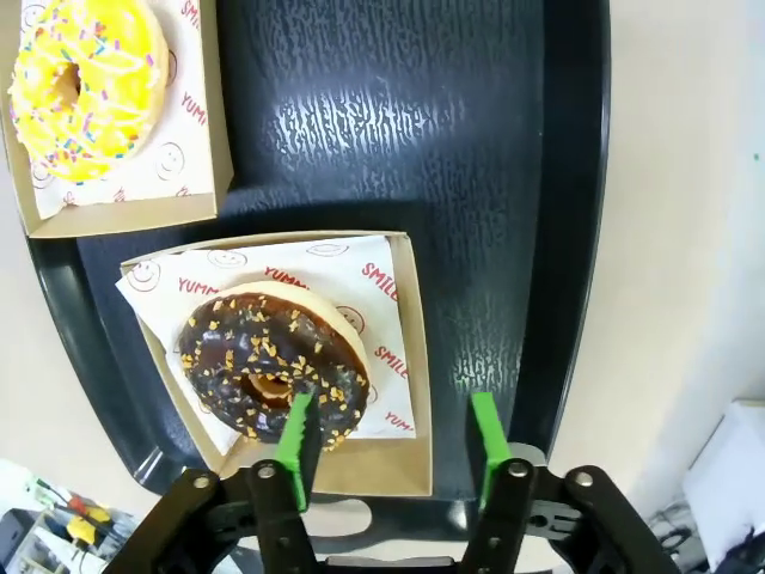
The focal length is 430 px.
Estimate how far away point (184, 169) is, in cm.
16.9
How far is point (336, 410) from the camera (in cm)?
17.1
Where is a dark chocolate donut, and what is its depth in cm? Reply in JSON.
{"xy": [273, 359], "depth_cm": 16.1}
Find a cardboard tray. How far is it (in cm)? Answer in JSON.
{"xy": [407, 359], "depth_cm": 18.8}
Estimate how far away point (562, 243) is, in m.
0.167
